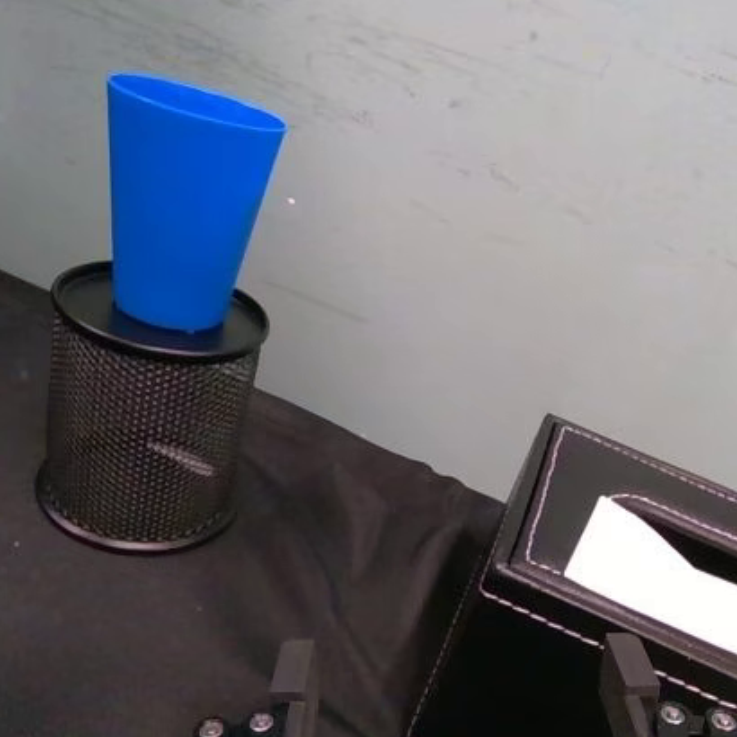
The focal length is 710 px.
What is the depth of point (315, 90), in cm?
65.9
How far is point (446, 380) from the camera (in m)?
0.733
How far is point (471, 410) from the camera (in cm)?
73.7
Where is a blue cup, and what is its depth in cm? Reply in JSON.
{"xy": [191, 148], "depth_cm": 23.2}
